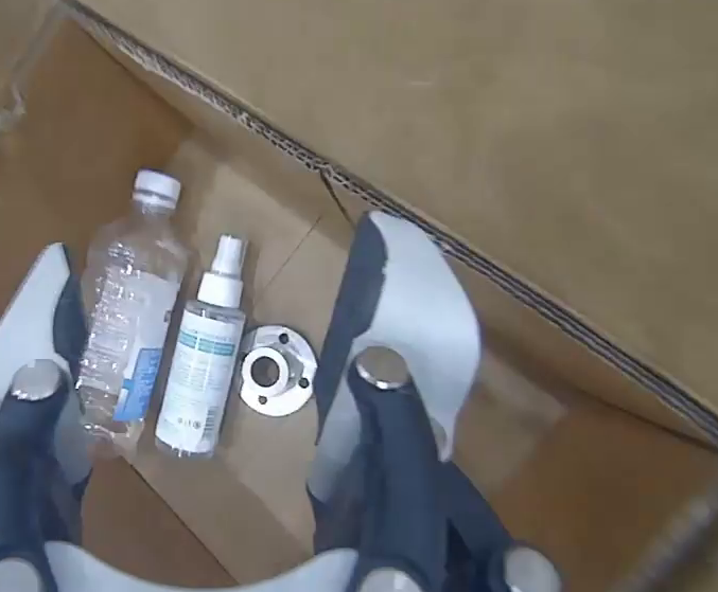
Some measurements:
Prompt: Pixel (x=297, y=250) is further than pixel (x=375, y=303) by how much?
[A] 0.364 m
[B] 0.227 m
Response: B

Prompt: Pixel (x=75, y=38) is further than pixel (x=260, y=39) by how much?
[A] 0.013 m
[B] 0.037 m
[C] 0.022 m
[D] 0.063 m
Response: D

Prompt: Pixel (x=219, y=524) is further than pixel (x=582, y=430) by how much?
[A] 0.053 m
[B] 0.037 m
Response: A

